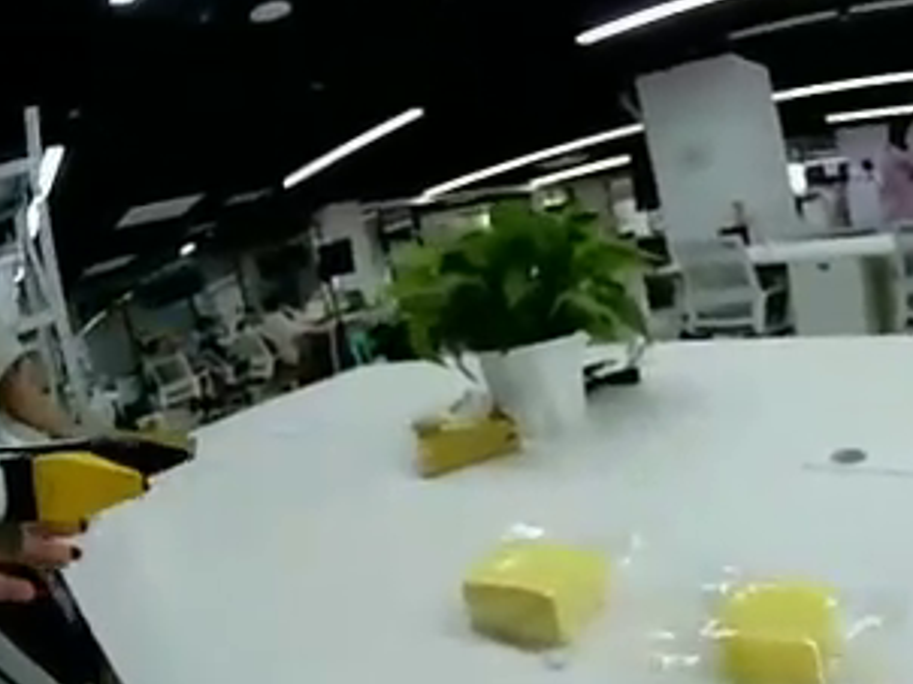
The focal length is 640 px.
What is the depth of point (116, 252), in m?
5.20
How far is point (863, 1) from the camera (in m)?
3.81
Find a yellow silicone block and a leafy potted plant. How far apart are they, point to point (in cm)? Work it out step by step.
Yellow silicone block: at (536, 597), depth ≈ 41.9 cm
Leafy potted plant: at (515, 295), depth ≈ 77.2 cm
Difference in the image plane ≈ 28.3 cm
Depth difference = 77.2 − 41.9 = 35.3 cm
Distance = √(difference in the image plane² + depth difference²) = √(28.3² + 35.3²) = 45.2 cm
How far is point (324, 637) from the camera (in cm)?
48.8
